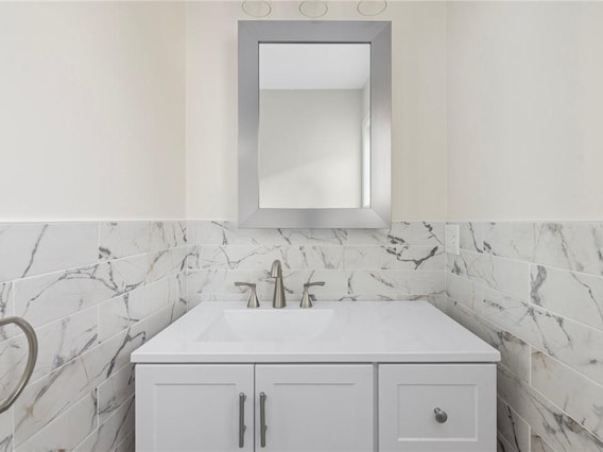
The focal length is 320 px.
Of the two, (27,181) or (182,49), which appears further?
(182,49)

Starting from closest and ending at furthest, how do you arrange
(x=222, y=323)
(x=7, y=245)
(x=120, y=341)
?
1. (x=7, y=245)
2. (x=120, y=341)
3. (x=222, y=323)

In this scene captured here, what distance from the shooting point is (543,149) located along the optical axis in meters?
0.74

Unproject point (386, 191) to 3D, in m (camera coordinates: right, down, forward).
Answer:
(0.33, -0.13, 1.23)

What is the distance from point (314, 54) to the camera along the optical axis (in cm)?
123

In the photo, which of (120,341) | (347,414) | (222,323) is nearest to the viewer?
(347,414)

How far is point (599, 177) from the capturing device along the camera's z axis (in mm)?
593

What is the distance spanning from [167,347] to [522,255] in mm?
945

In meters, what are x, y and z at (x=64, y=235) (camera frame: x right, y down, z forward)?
(-0.52, 0.02, 0.73)

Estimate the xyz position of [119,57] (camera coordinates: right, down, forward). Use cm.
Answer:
(-51, -48, 93)

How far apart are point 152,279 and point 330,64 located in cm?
101

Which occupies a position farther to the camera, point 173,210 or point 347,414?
point 173,210

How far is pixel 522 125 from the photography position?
0.81m

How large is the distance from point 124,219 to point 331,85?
854 millimetres

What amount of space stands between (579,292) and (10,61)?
120 centimetres

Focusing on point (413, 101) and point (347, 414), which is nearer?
point (347, 414)

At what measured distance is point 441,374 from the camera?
0.75 meters

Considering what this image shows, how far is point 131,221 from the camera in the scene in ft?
3.15

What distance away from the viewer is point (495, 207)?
937 mm

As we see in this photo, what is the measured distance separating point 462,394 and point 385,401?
185 millimetres

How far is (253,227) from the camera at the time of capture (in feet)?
4.08

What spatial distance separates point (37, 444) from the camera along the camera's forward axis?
66cm

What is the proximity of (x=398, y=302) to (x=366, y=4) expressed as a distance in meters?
1.20
